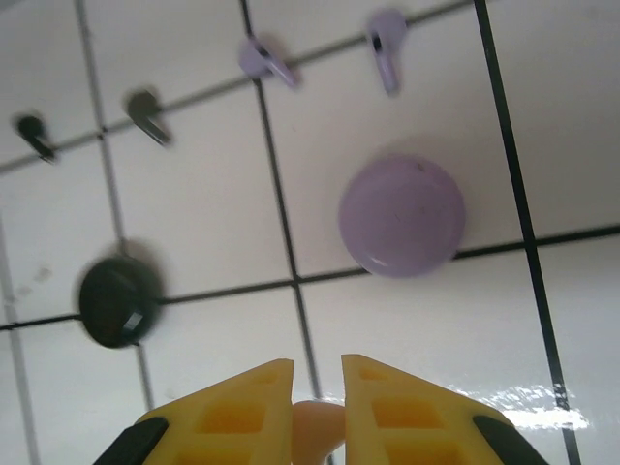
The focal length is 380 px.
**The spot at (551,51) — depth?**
approx. 0.144 meters

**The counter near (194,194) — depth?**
approx. 0.197 meters

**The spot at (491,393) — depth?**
approx. 0.155 meters

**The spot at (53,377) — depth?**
approx. 0.234 meters

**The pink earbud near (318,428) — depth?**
approx. 0.092 meters

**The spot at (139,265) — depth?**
approx. 0.201 meters

